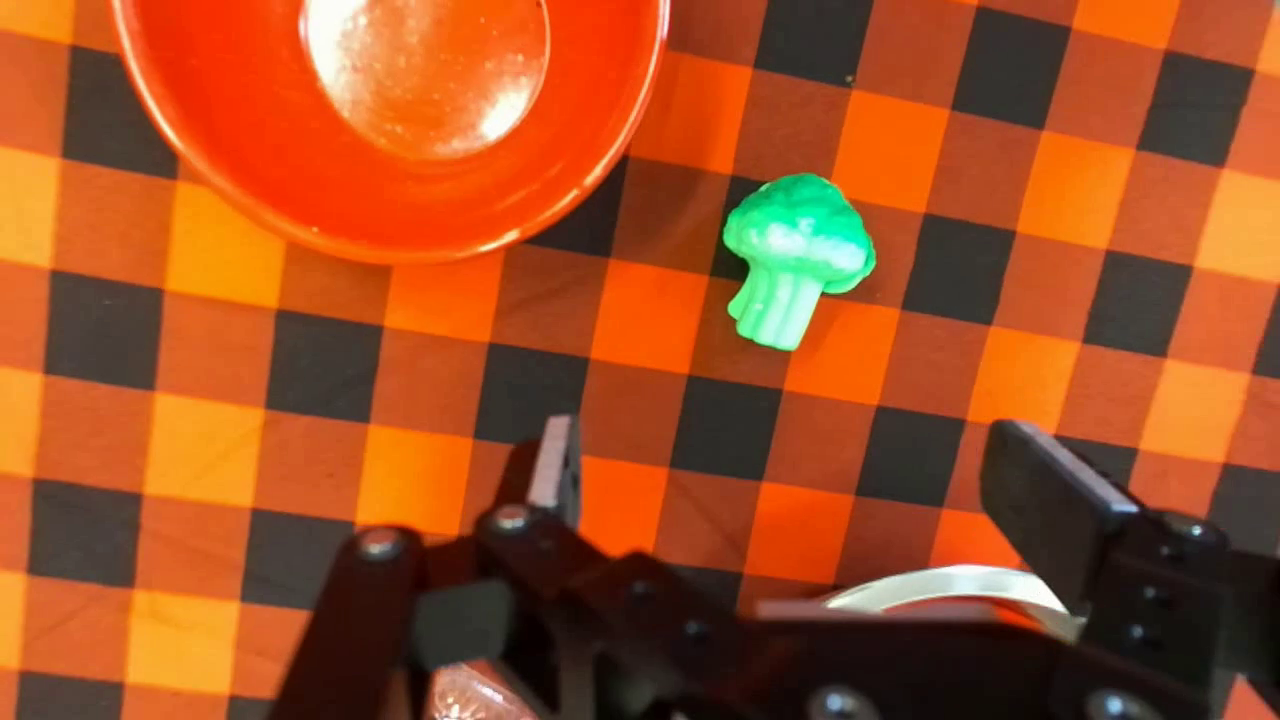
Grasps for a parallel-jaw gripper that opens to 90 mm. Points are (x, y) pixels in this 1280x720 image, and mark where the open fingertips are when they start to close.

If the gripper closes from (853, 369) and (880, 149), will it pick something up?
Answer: No

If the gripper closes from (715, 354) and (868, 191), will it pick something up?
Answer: Yes

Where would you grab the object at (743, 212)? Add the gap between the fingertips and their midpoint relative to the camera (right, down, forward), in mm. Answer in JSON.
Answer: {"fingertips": [[781, 369], [793, 146]], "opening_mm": 81, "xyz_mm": [53, -37, 268]}

